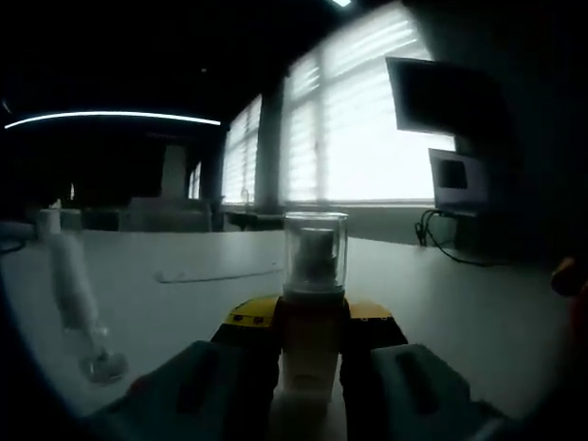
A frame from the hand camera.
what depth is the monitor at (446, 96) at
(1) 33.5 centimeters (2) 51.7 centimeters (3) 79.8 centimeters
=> 2
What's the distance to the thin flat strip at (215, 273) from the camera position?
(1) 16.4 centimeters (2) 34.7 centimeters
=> 2
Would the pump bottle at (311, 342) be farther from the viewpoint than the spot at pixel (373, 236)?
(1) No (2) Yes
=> 1
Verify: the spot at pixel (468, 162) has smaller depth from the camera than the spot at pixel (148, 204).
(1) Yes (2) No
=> 1
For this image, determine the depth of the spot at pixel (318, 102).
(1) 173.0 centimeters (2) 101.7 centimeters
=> 1
